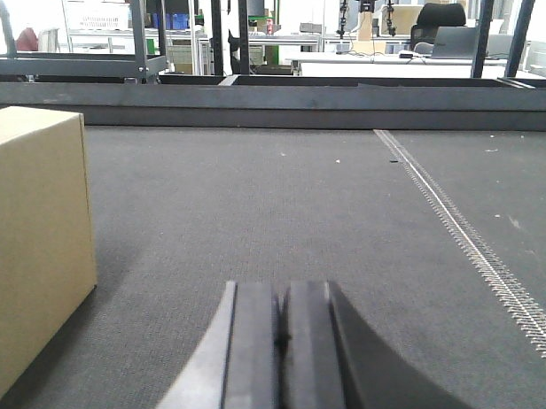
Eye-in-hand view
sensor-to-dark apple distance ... Not in this picture.
